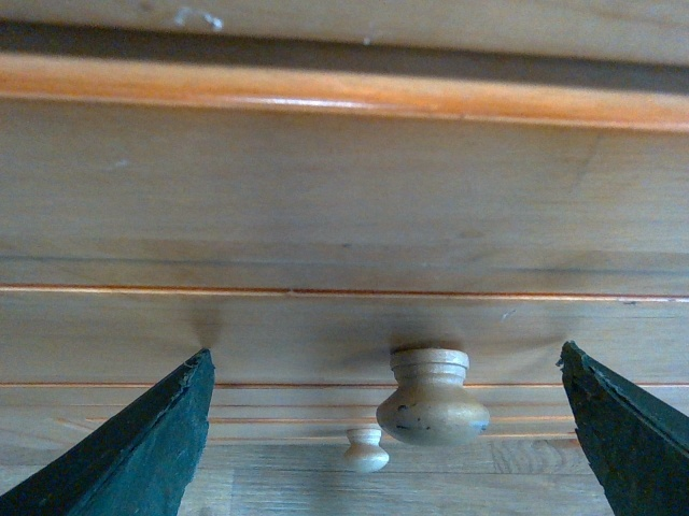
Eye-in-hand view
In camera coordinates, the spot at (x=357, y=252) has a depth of 0.062 m.
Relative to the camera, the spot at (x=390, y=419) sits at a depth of 0.094 m.
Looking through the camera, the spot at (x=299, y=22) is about 0.038 m away.
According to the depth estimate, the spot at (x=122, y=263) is 0.065 m from the camera.
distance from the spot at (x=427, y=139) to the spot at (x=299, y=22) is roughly 0.018 m
